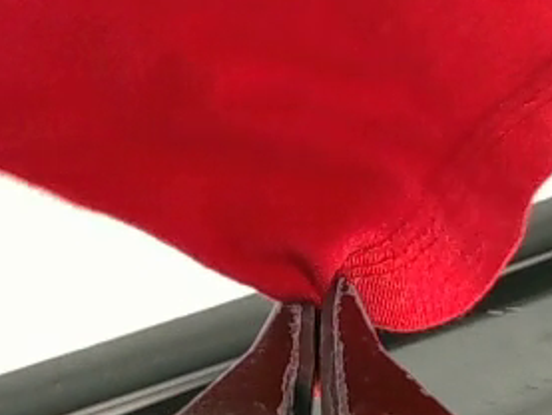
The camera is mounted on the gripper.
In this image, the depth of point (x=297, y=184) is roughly 0.197 m.
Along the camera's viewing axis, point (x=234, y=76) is 0.186 m out.
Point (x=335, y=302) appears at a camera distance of 0.134 m.
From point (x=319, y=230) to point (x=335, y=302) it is 0.066 m.
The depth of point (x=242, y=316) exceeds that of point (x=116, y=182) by 0.037 m.
